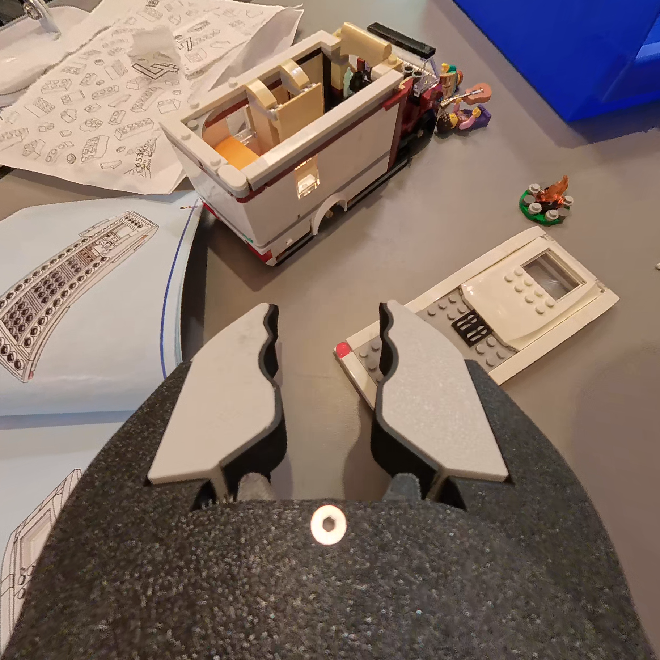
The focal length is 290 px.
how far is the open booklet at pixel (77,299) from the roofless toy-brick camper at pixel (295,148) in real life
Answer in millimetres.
About 122 millimetres.
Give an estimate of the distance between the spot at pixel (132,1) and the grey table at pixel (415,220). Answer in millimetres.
About 391 millimetres.
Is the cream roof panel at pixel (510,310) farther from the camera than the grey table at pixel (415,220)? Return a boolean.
False
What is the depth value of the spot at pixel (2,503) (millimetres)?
About 138 millimetres.
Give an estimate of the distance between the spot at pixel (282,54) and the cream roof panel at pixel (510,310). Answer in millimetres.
About 193 millimetres.
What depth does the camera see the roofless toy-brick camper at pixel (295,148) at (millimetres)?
About 134 millimetres.
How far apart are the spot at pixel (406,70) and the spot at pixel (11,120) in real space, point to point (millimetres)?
About 305 millimetres.
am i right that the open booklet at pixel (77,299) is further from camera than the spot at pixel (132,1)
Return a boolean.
False
